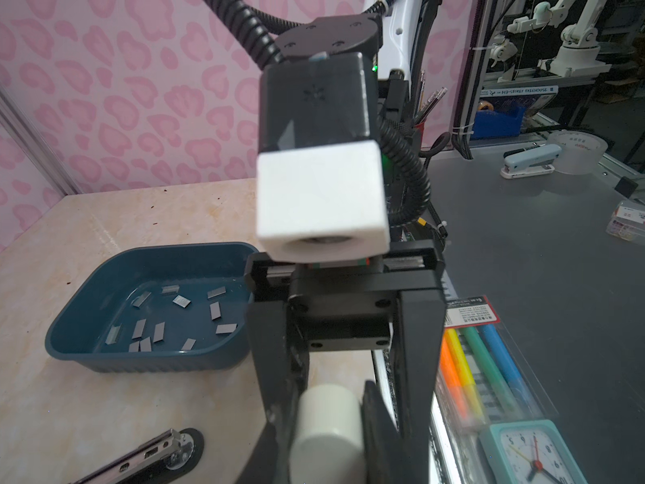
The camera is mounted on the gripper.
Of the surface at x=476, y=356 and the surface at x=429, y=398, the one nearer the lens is the surface at x=429, y=398.
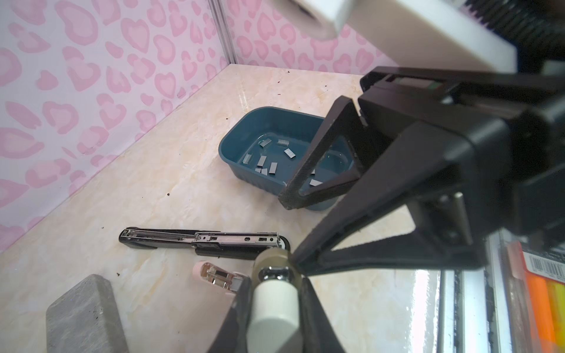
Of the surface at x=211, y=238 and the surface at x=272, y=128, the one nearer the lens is the surface at x=211, y=238.
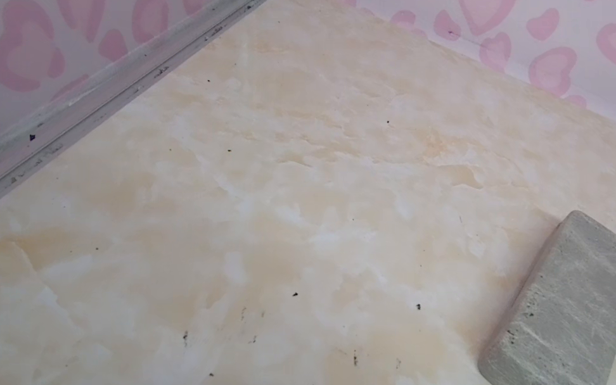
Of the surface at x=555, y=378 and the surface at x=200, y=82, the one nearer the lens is the surface at x=555, y=378.
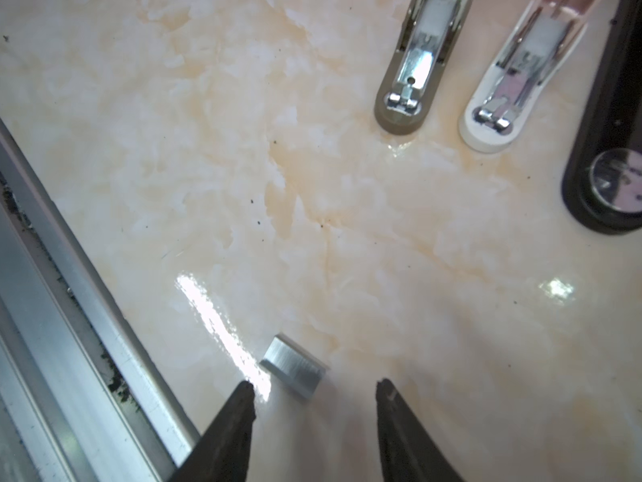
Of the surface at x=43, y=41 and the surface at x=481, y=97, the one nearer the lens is the surface at x=481, y=97.
